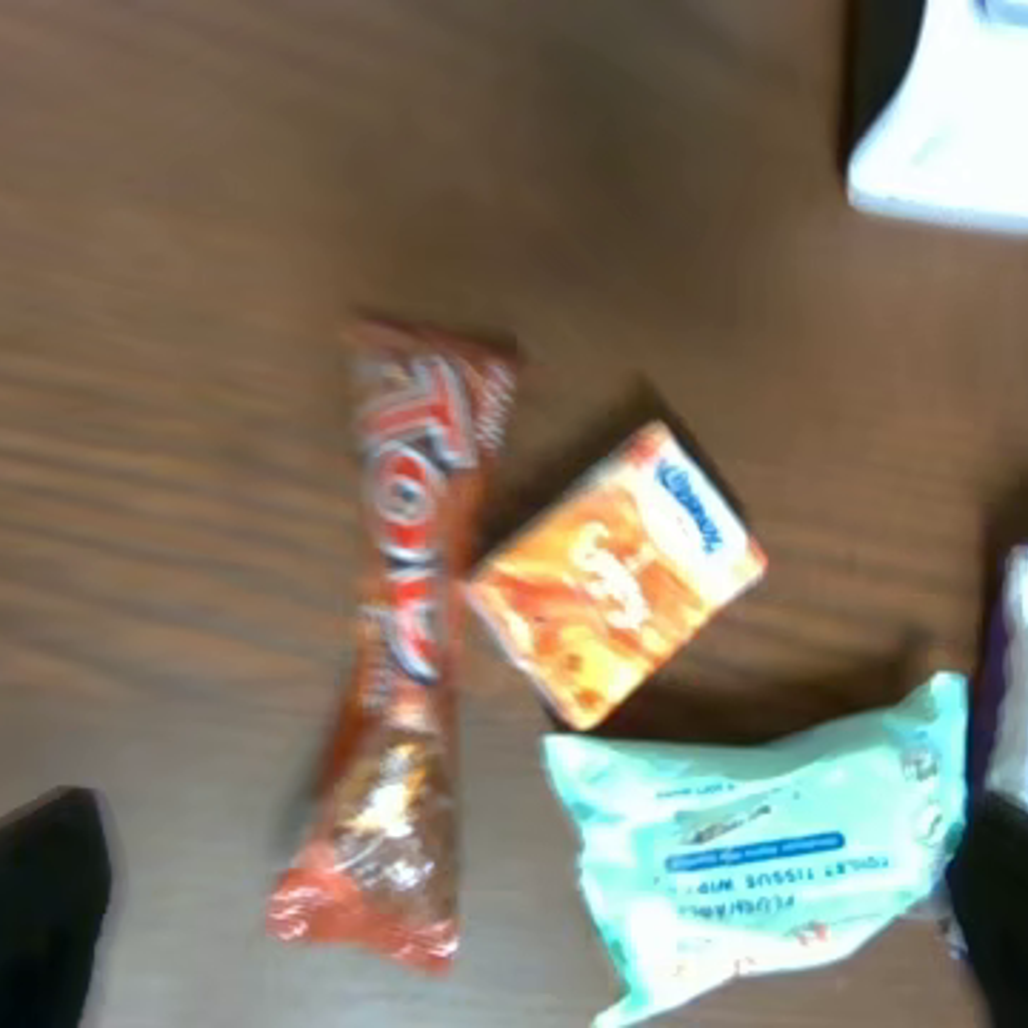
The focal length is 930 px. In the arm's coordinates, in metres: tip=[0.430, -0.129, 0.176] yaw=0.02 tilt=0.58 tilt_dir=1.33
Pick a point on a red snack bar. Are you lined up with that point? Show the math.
Red snack bar: pixel (366, 889)
Where the gripper would land: (423, 703)
Error right in the image ≈ -0.014 m
Error up in the image ≈ -0.049 m
Image right, in the arm's axes = (cos(yaw), sin(yaw)) = (cos(0.02), sin(0.02)) = (1.000, 0.020)
Image up, in the arm's axes = (-sin(yaw), cos(yaw)) = (-0.020, 1.000)
Move = error right × image right + error up × image up = -0.014 × (1.000, 0.020) + (-0.049) × (-0.020, 1.000) = (-0.013, -0.049) m
Target = tip + move = (0.430, -0.129) + (-0.013, -0.049) = (0.417, -0.178) m
Distance to move = √((-0.013)² + (-0.049)²) = 0.051 m
Lined up (within 0.02 m)? 0.051 ≥ 0.02, so no
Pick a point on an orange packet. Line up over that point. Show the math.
Orange packet: pixel (635, 558)
Where the gripper would land: (423, 703)
Error right in the image ≈ 0.057 m
Error up in the image ≈ 0.040 m
Image right, in the arm's axes = (cos(yaw), sin(yaw)) = (cos(0.02), sin(0.02)) = (1.000, 0.020)
Image up, in the arm's axes = (-sin(yaw), cos(yaw)) = (-0.020, 1.000)
Move = error right × image right + error up × image up = 0.057 × (1.000, 0.020) + 0.040 × (-0.020, 1.000) = (0.056, 0.041) m
Target = tip + move = (0.430, -0.129) + (0.056, 0.041) = (0.486, -0.088) m
Distance to move = √(0.056² + 0.041²) = 0.069 m
Lined up before moving (within 0.02 m)? 0.069 ≥ 0.02, so no
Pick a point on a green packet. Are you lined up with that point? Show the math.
Green packet: pixel (761, 846)
Where the gripper would land: (423, 703)
Error right in the image ≈ 0.089 m
Error up in the image ≈ -0.037 m
Image right, in the arm's axes = (cos(yaw), sin(yaw)) = (cos(0.02), sin(0.02)) = (1.000, 0.020)
Image up, in the arm's axes = (-sin(yaw), cos(yaw)) = (-0.020, 1.000)
Move = error right × image right + error up × image up = 0.089 × (1.000, 0.020) + (-0.037) × (-0.020, 1.000) = (0.090, -0.035) m
Target = tip + move = (0.430, -0.129) + (0.090, -0.035) = (0.520, -0.164) m
Distance to move = √(0.090² + (-0.035)²) = 0.097 m
Lined up (within 0.02 m)? 0.097 ≥ 0.02, so no
